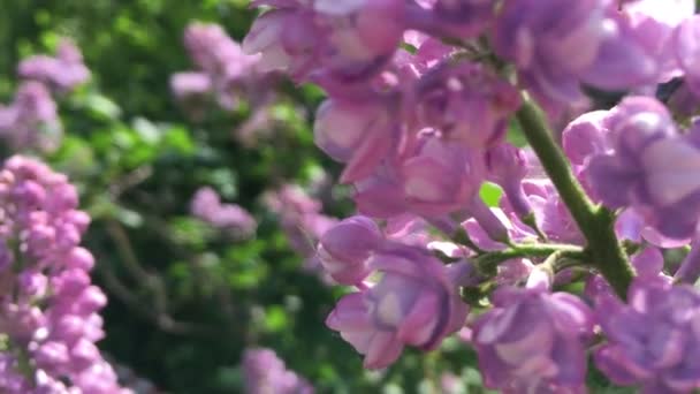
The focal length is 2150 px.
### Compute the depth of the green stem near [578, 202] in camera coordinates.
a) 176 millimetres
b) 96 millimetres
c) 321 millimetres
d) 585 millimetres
c

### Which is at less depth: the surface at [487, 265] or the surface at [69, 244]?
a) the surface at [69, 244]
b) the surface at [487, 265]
b

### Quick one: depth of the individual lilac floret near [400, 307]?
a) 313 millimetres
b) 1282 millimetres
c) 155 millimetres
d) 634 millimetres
a

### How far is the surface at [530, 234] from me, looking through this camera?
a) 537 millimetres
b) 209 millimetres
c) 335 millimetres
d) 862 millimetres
c

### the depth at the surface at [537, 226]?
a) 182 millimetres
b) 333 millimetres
b

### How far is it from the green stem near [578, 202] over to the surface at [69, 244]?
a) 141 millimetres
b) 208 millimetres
a

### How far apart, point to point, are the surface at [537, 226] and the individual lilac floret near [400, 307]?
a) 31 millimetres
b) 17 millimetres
a

